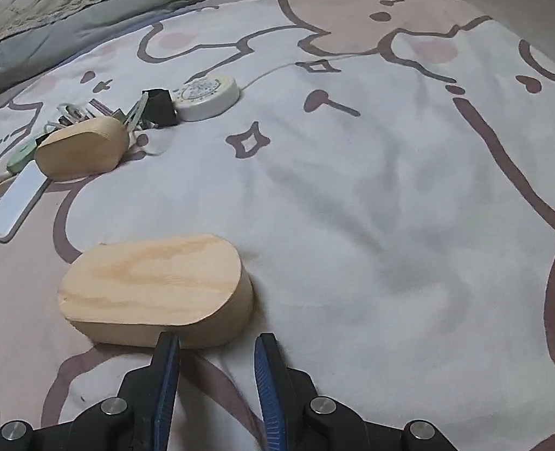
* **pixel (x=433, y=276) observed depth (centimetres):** 12.2
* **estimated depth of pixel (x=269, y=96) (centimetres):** 22.2
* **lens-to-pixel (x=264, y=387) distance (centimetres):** 9.4
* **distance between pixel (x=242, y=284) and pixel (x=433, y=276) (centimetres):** 7.6
